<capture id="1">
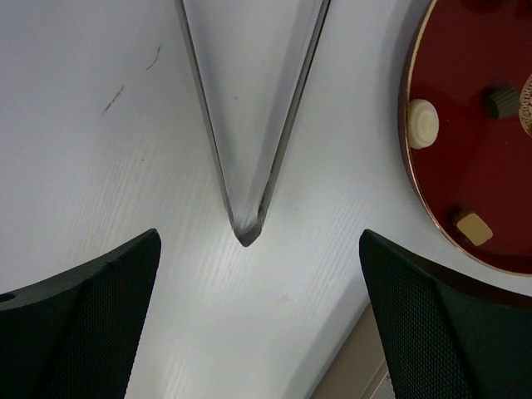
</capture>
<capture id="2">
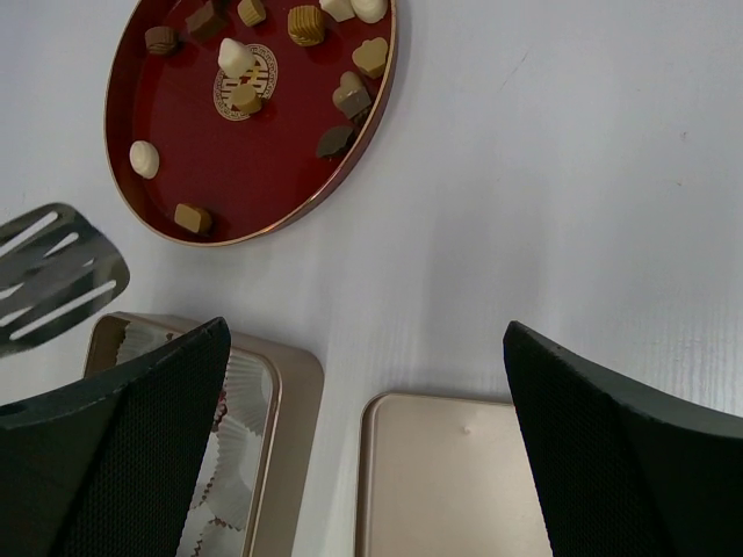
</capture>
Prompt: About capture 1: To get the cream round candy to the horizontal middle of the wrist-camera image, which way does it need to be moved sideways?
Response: left

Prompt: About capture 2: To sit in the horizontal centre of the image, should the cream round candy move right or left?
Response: right

